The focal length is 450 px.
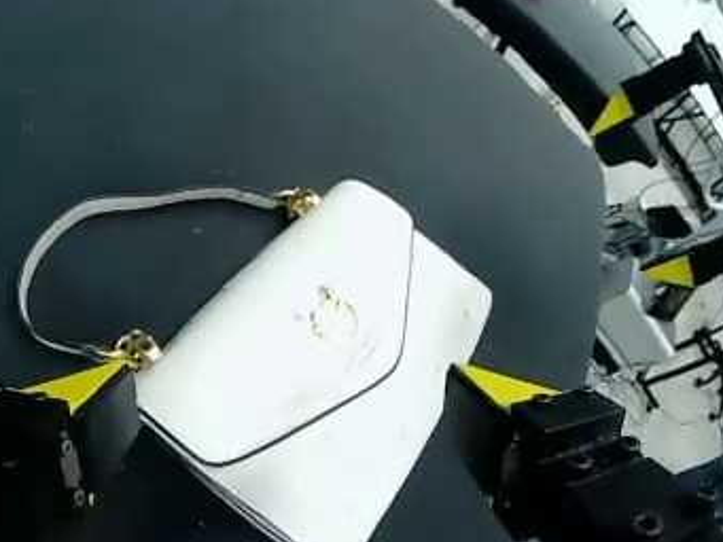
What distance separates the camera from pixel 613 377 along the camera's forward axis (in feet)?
5.913

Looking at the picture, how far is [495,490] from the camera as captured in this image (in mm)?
88

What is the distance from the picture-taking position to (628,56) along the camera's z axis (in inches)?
56.98

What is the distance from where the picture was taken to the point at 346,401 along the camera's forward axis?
0.217 meters

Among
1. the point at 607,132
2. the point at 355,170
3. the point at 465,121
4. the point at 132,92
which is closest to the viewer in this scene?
the point at 607,132

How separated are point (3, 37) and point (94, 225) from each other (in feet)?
0.659

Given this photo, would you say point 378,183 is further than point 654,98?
Yes

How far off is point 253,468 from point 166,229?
157 millimetres

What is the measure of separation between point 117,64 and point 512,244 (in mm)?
394

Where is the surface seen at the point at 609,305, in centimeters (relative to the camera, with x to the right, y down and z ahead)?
(101.3, 16.7, 162.7)

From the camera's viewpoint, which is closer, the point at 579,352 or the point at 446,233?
the point at 446,233

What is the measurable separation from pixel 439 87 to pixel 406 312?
34.2cm

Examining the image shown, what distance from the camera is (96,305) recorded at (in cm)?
21.9

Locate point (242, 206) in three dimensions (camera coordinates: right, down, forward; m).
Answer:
(-0.080, -0.044, 0.295)

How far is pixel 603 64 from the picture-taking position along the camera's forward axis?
105.3 centimetres

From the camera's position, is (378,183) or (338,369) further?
(378,183)

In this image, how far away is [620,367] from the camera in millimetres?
1729

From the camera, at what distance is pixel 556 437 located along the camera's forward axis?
7.5 centimetres

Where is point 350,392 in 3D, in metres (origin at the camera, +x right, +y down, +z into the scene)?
(-0.004, 0.061, 0.220)

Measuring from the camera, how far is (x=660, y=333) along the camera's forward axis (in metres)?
1.579

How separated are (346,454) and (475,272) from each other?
22.6 cm

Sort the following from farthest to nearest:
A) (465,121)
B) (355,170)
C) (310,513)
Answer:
(465,121) → (355,170) → (310,513)

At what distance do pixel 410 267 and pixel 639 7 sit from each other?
4832 mm
